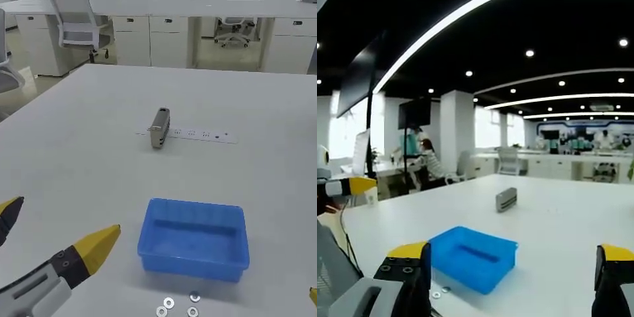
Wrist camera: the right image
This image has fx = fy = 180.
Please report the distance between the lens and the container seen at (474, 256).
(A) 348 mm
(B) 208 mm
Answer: A
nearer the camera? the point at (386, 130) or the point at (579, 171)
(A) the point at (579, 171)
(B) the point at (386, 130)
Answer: A
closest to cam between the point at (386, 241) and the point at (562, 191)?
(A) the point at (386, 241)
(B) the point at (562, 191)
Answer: A
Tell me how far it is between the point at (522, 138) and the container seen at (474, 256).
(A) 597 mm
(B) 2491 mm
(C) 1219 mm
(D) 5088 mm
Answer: D
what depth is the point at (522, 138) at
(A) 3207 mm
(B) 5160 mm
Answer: B
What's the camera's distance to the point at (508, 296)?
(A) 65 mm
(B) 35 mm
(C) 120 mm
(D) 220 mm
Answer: D
